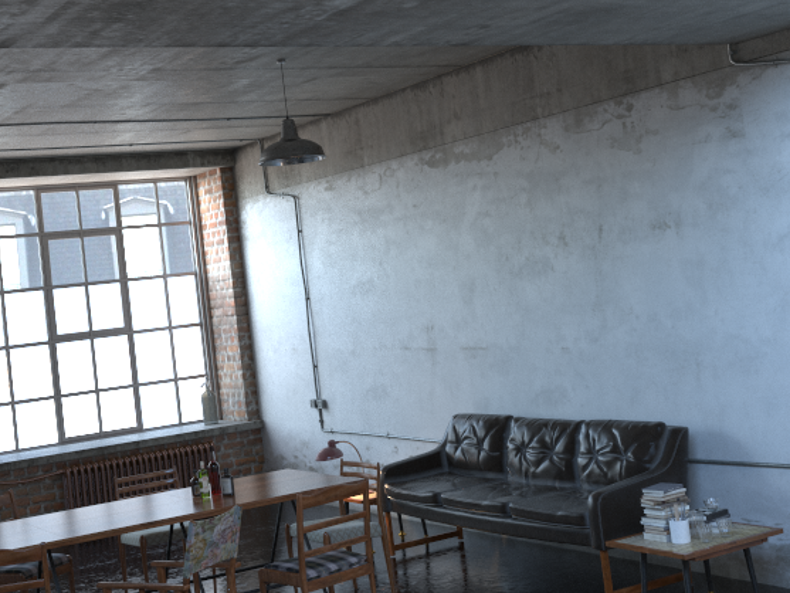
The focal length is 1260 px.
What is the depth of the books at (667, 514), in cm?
767.7
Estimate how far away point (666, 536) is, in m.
7.63
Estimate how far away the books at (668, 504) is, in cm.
767.8
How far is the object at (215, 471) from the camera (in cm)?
849.4
